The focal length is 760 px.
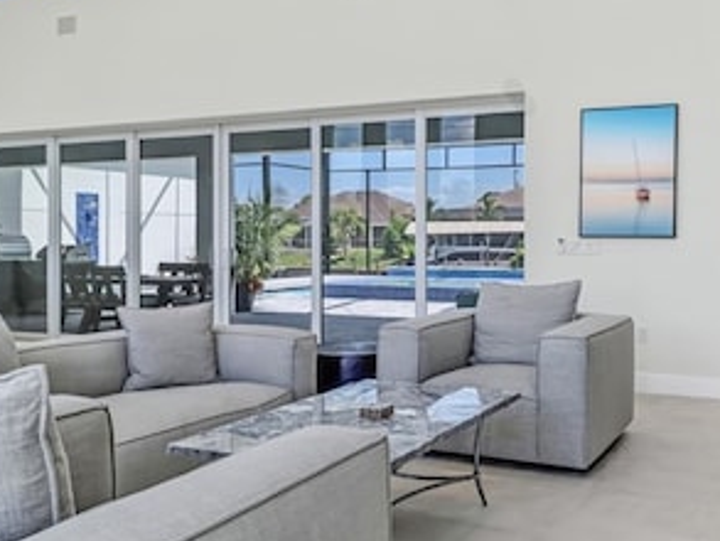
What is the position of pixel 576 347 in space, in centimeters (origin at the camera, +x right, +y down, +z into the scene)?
(99, 35, 335)

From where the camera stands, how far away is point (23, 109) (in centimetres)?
891

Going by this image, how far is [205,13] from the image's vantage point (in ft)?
24.6

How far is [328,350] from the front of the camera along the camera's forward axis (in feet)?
14.7

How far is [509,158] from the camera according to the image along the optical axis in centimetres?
597

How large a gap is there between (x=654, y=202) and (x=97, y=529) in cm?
468

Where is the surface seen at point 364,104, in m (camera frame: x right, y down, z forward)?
(0.08, -1.40, 6.53)

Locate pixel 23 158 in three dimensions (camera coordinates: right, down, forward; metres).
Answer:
(-3.64, -1.26, 9.44)

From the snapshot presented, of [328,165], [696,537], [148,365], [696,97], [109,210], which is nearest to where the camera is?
[696,537]

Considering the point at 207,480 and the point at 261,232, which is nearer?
the point at 207,480

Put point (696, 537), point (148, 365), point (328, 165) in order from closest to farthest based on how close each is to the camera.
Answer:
point (696, 537), point (148, 365), point (328, 165)

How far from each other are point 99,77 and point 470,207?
425cm

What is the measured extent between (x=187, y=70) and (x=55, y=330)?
11.3 feet

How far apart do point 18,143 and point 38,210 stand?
79cm

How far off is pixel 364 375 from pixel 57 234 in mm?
5989

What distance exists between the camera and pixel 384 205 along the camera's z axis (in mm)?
6817

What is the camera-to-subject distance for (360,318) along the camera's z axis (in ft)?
23.2

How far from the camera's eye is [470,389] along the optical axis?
337 centimetres

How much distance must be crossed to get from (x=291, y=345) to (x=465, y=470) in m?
1.01

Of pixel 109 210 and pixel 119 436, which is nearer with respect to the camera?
pixel 119 436

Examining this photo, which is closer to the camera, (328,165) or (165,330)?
(165,330)

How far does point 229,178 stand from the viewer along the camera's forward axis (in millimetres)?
7891

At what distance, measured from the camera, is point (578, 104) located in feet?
17.7
